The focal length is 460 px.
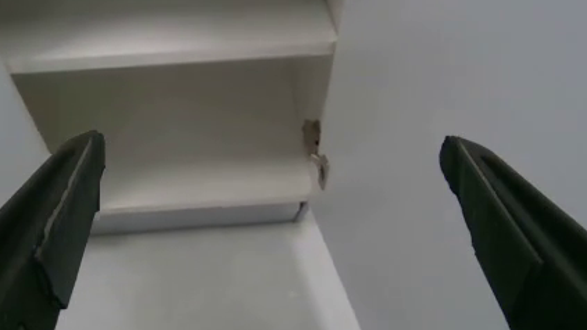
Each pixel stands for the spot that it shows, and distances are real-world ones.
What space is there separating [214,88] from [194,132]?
10.7cm

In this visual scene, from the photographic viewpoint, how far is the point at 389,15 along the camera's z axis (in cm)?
40.3

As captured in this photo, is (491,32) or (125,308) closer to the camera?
(491,32)

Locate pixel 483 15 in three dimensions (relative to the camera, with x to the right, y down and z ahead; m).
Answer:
(0.115, -0.092, 0.292)

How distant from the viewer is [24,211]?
0.09 metres

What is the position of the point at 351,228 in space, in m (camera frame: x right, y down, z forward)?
(0.070, 0.079, 0.583)

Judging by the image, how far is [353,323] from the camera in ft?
2.40

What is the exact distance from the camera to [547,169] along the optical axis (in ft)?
0.90

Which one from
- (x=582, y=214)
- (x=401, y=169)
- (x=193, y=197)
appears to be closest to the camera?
(x=582, y=214)

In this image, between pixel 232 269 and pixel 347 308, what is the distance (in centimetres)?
19.7

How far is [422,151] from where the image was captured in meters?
0.39

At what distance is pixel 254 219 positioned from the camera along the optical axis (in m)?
0.81

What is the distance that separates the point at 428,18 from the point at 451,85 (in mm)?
54

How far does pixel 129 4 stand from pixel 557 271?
1.862 feet

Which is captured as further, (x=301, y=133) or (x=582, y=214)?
(x=301, y=133)

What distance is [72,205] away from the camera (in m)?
0.10

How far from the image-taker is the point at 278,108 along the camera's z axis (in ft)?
2.69
